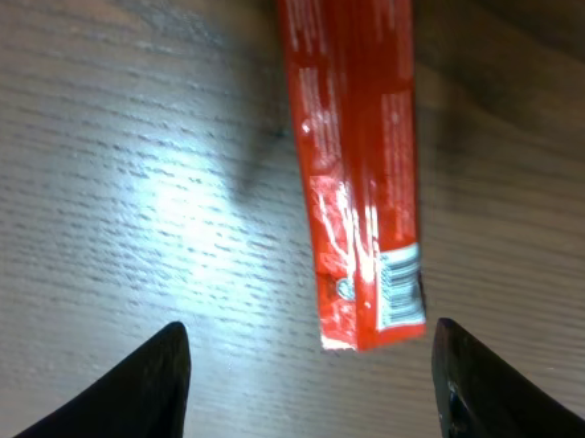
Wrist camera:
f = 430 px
**How far away from the fingertips is the red packet @ [343, 4]? Use inches. A rough figure will do.**
3 in

